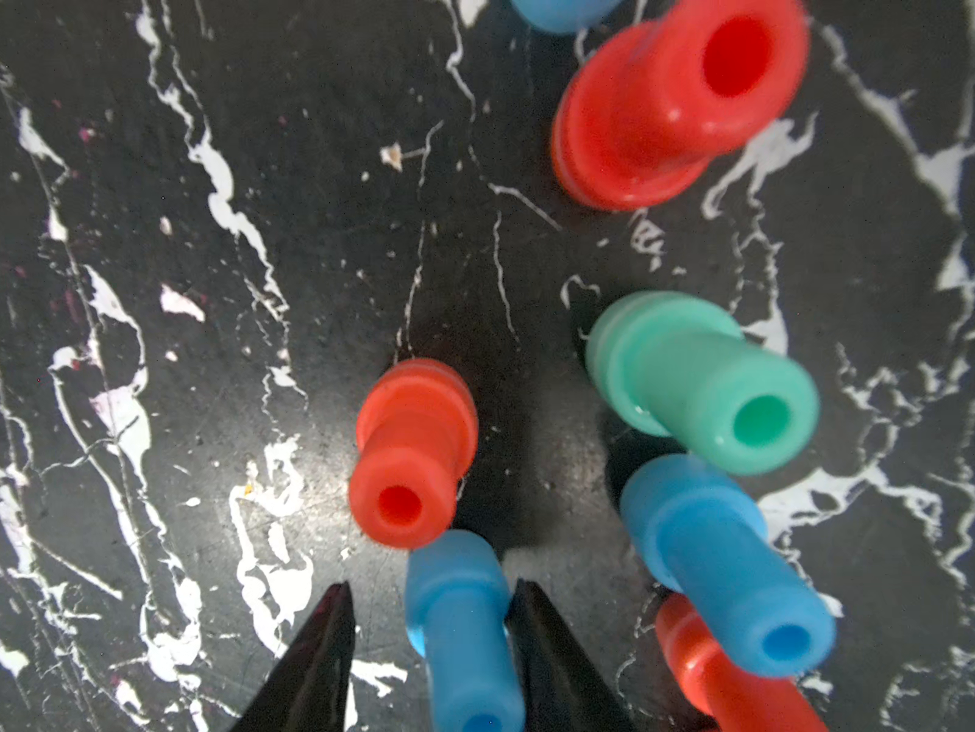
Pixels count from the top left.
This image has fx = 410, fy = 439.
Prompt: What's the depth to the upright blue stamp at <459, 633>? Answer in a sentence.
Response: The upright blue stamp at <459, 633> appears at a camera distance of 80 mm.

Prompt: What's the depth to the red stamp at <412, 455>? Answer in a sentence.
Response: The red stamp at <412, 455> appears at a camera distance of 65 mm.

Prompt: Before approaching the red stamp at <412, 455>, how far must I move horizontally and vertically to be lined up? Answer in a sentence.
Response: Getting the TCP in line with the red stamp at <412, 455> takes 4 mm to the left and 48 mm up.

